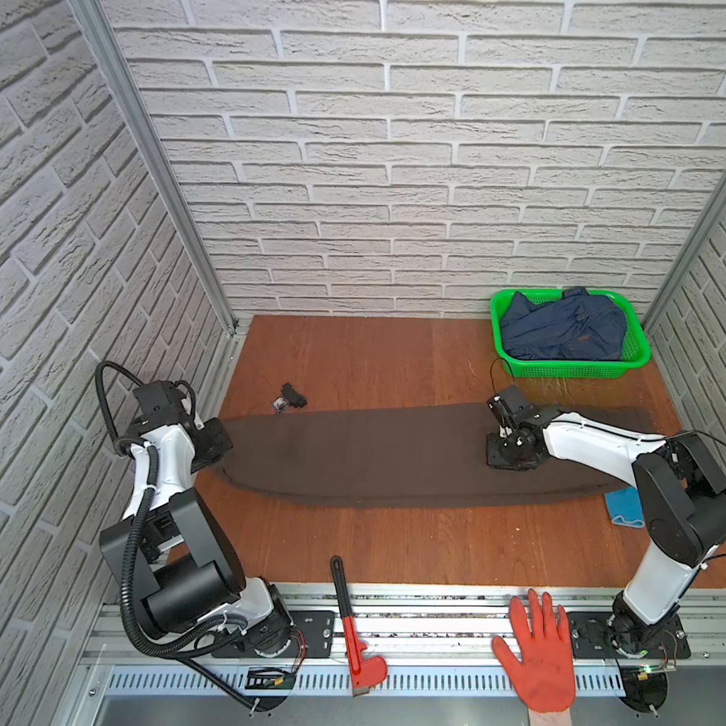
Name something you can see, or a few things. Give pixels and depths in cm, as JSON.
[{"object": "red pipe wrench", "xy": [366, 667], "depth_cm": 71.0}, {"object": "navy blue trousers", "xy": [582, 325], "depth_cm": 114.3}, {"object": "small black electronics box", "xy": [258, 677], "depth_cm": 73.8}, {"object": "green plastic basket", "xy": [636, 352], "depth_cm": 110.3}]
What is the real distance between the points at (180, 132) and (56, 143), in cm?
26.8
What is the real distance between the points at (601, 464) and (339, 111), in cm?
79.0
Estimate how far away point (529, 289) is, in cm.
119.7
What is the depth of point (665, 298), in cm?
118.5
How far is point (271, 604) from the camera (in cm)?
65.5
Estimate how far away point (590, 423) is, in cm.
63.5
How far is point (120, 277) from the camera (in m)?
0.806
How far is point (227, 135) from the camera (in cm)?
88.9
